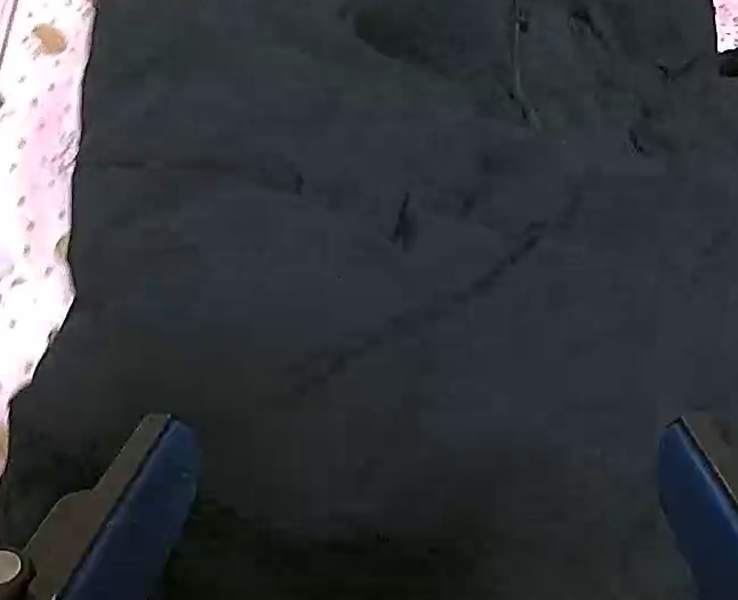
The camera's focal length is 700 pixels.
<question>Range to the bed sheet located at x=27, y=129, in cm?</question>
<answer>28.2 centimeters.</answer>
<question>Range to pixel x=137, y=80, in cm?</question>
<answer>28.6 centimeters.</answer>
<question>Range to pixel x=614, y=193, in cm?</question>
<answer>33.1 centimeters.</answer>
